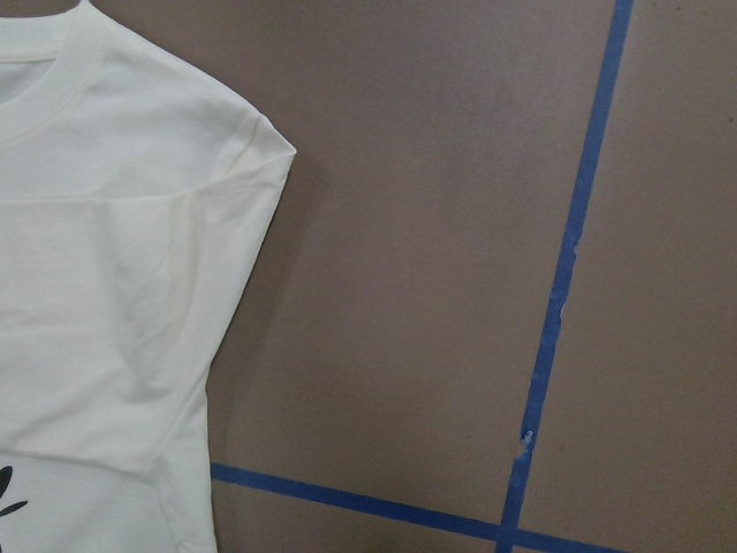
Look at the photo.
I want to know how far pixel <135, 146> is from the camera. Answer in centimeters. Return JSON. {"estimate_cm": 32.2}
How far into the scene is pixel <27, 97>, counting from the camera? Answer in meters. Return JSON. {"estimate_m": 0.324}
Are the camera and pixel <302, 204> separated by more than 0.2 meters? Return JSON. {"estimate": true}
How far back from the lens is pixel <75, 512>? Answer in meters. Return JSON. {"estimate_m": 0.315}
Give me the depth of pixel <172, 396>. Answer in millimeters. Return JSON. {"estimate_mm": 314}
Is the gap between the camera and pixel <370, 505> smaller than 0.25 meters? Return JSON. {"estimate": false}
